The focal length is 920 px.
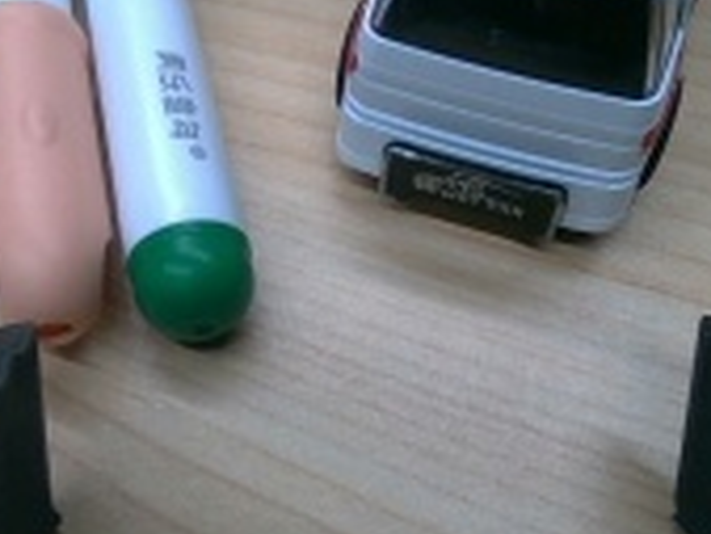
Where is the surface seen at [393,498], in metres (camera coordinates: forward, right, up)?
(0.107, 0.004, -0.027)

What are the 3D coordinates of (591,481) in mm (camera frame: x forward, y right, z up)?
(110, 28, -26)

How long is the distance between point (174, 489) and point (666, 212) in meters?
0.077

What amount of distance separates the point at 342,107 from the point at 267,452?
0.149ft

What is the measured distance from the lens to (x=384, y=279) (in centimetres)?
12.2

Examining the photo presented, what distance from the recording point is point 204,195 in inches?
4.20

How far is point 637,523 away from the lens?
107 mm

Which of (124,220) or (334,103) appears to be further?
(334,103)

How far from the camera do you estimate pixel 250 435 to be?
0.360 feet

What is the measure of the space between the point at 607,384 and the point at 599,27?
4.3 cm

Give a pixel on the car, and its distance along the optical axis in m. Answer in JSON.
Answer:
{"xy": [532, 6], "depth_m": 0.110}

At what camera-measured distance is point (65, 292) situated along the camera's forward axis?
0.338 feet

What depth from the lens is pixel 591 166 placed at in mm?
116

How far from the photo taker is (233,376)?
4.47 inches

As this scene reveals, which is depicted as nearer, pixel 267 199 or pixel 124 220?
pixel 124 220

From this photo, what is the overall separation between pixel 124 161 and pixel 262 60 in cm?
3.9

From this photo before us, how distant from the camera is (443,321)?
0.120 meters
